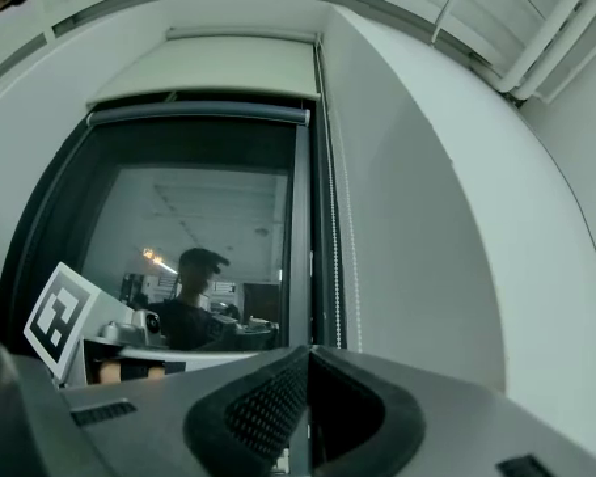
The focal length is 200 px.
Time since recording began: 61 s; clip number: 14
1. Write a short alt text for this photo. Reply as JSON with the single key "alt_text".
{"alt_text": "Wide-angle view past a gripper towards a dark window that reflects a person in a cap"}
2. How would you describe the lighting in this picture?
Dim and uneven, with a greenish tint
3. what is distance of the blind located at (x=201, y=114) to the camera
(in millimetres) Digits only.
461
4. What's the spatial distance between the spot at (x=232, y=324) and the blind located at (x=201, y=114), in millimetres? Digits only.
527
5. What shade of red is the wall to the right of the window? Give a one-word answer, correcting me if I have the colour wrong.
White
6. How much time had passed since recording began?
61 seconds had passed since recording began.
